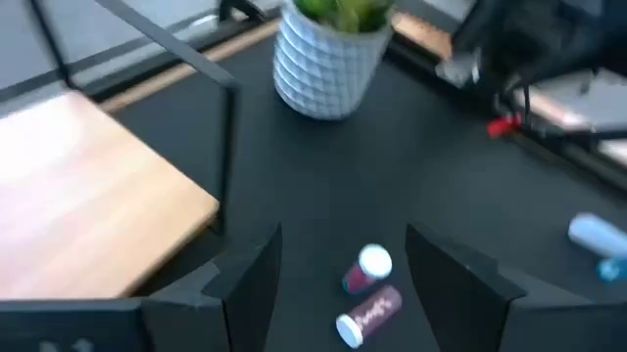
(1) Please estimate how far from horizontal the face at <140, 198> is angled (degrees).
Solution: Roughly 1 degree
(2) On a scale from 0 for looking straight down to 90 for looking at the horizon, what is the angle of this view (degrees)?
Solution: Roughly 38 degrees
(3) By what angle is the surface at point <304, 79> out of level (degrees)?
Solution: Roughly 89 degrees
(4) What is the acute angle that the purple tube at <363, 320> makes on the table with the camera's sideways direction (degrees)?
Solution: Roughly 32 degrees
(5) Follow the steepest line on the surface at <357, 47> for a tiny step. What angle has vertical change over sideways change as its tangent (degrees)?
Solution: Roughly 86 degrees
